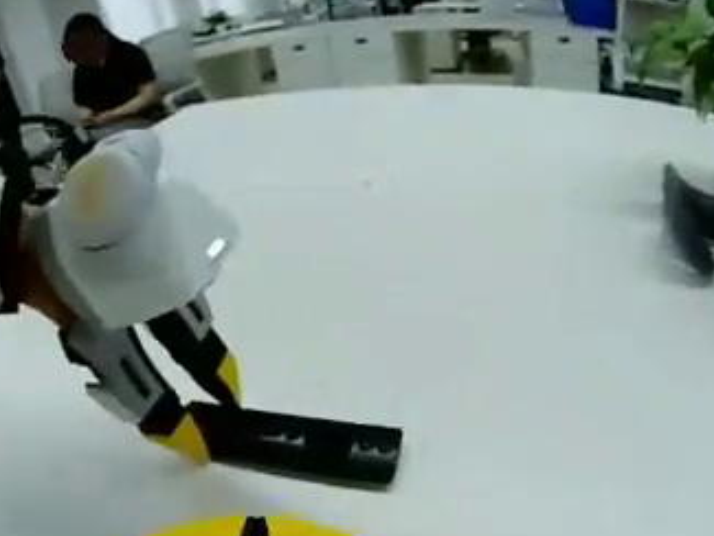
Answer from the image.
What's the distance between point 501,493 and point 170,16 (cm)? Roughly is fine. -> approximately 499 centimetres
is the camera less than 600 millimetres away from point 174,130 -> no
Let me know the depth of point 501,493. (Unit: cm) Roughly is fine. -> approximately 24 centimetres
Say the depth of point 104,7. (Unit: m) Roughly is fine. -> approximately 3.28 metres
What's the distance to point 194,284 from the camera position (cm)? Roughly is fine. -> approximately 17 centimetres
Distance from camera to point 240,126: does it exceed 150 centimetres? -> no
